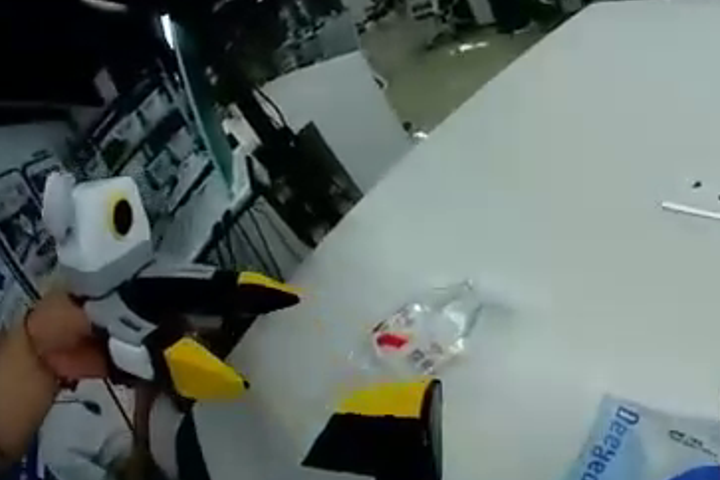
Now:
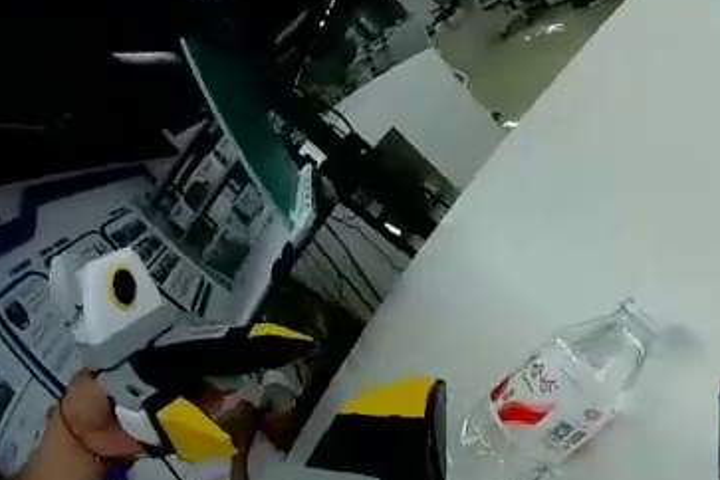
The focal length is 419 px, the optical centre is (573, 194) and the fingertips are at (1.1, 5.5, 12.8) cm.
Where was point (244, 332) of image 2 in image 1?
[232, 277]
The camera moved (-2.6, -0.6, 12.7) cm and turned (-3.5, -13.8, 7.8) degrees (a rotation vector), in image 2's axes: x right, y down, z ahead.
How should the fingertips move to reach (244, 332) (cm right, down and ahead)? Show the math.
Same point in image 1: (232, 277)
Lens distortion: too large to triangulate
Depth: about 19.5 cm
Right of the camera: about -21.0 cm
Down from the camera: about 8.8 cm
From the fingertips = (right, down, depth) - fingertips = (-21.0, 8.8, 19.5) - (1.1, 5.5, 12.8) = (-22.1, 3.3, 6.7) cm
If I closed now, would that point be between the fingertips? no
